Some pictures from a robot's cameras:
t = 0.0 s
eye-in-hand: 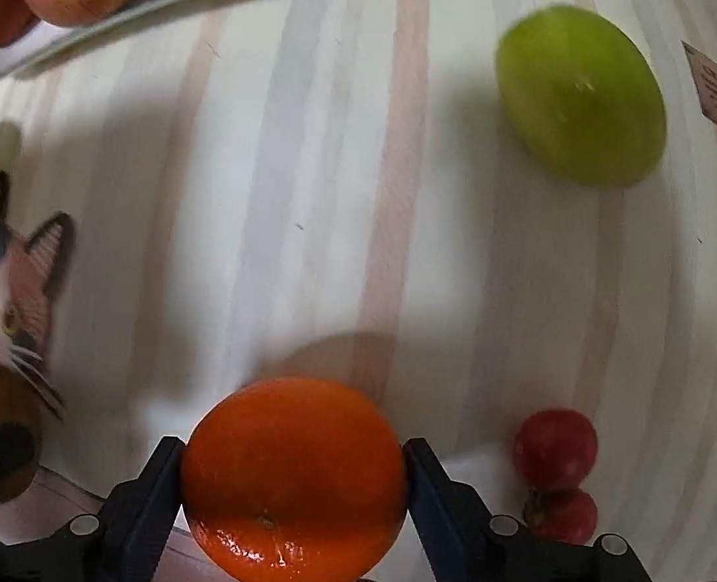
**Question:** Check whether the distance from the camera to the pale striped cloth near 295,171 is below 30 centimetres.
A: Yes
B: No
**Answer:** A

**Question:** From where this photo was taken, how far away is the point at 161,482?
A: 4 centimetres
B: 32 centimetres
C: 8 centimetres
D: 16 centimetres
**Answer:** C

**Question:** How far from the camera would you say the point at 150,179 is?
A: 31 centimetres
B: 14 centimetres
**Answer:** B

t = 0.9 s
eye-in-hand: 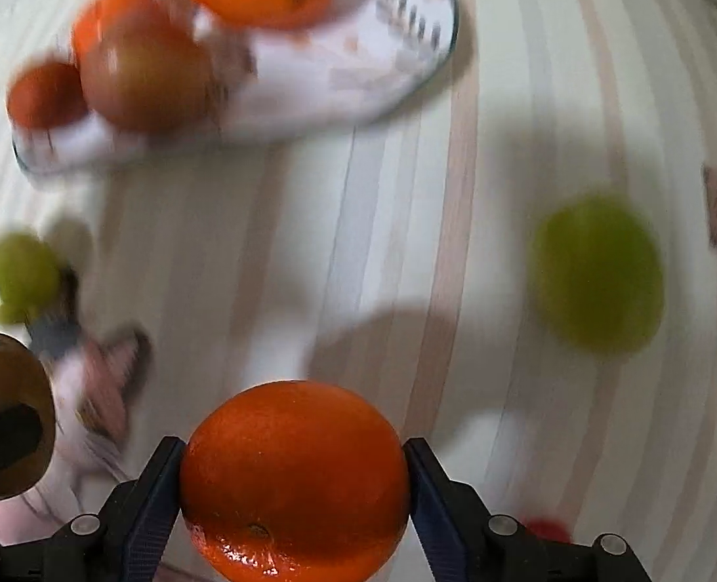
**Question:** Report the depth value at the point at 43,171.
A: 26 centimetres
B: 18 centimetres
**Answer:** B

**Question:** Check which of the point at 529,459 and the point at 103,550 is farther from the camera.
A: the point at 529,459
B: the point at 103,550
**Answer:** A

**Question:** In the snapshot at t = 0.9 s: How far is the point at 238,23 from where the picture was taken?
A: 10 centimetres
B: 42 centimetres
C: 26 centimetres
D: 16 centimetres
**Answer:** D

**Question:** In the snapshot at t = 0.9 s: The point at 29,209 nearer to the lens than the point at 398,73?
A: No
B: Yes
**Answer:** A

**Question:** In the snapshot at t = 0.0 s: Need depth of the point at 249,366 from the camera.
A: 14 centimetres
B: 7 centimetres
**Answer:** A

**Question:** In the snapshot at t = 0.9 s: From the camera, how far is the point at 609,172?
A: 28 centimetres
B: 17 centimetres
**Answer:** B

